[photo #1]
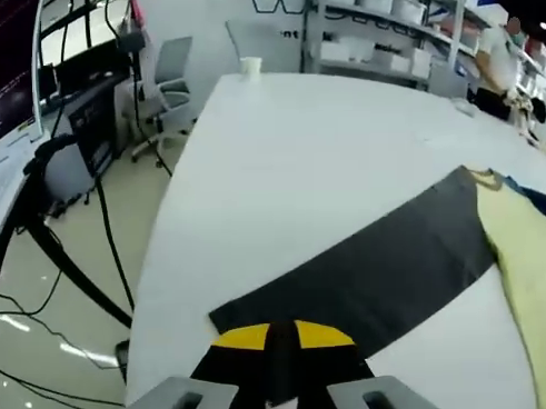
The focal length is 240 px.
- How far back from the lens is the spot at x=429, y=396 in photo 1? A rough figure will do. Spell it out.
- Ten centimetres
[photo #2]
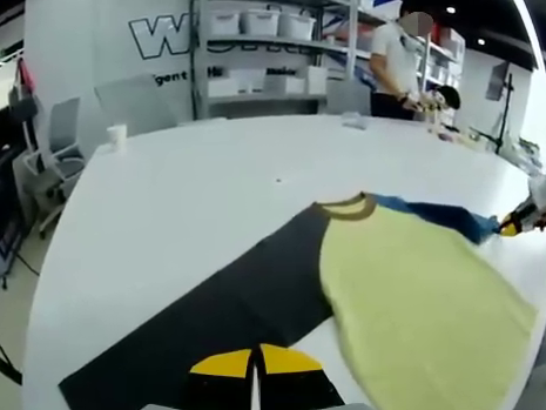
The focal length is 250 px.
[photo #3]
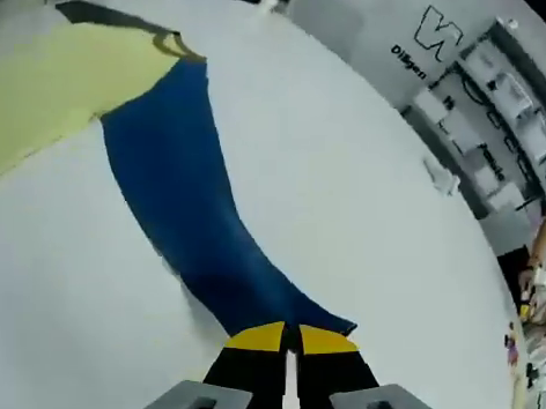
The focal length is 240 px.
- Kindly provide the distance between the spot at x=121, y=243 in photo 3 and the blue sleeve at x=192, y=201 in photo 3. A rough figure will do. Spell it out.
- Seven centimetres
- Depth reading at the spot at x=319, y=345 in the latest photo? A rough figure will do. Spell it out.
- Eight centimetres
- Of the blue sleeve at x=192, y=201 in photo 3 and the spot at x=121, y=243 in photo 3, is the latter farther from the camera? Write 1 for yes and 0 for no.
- 0
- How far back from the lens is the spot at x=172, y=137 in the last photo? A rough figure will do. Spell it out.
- Twenty-three centimetres
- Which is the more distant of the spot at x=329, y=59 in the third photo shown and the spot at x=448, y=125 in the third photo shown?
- The spot at x=448, y=125 in the third photo shown
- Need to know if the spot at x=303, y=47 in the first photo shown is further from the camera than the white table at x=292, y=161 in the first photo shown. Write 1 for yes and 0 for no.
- 1
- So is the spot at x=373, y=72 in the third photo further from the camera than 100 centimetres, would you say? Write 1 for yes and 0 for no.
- 1
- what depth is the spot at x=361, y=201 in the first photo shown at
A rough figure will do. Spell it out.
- Twenty-seven centimetres
